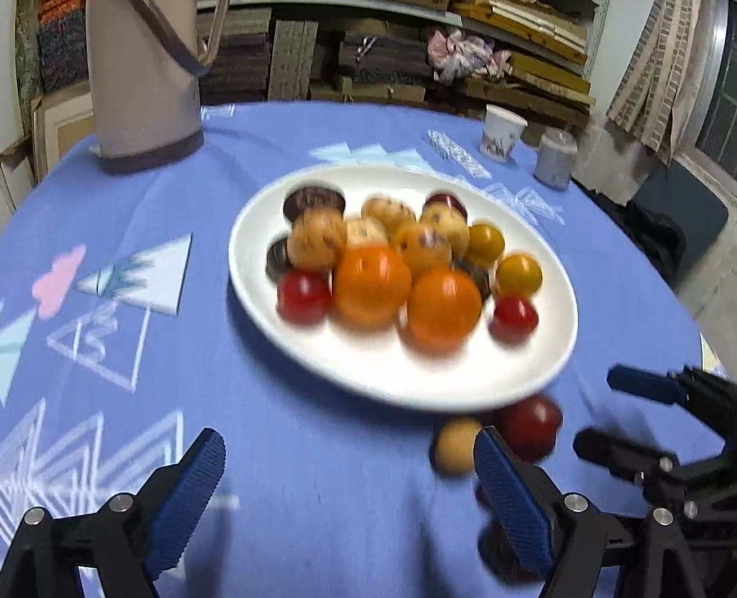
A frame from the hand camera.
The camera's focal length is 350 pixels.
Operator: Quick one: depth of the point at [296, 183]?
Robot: 28.7 centimetres.
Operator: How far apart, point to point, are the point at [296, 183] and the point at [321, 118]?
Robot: 32.7 centimetres.
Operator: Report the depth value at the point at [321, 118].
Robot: 53.6 centimetres.
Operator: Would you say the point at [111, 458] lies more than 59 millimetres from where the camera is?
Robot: Yes.
